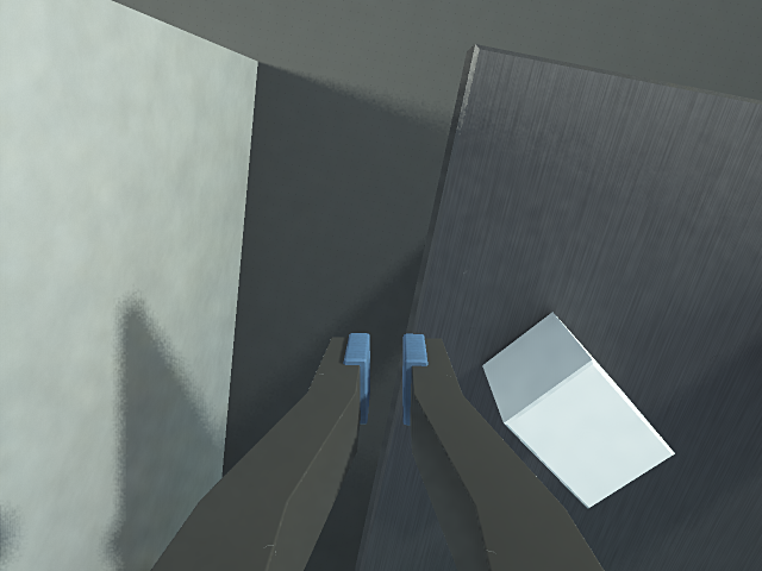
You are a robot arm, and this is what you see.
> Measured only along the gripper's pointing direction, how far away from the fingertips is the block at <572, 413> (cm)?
5.8 cm
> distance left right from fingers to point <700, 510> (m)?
right 0.190 m
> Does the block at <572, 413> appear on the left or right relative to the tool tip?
right
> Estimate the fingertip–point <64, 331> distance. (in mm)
369 mm
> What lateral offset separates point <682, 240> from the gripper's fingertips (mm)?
right 145 mm
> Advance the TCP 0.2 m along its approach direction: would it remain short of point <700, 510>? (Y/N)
N
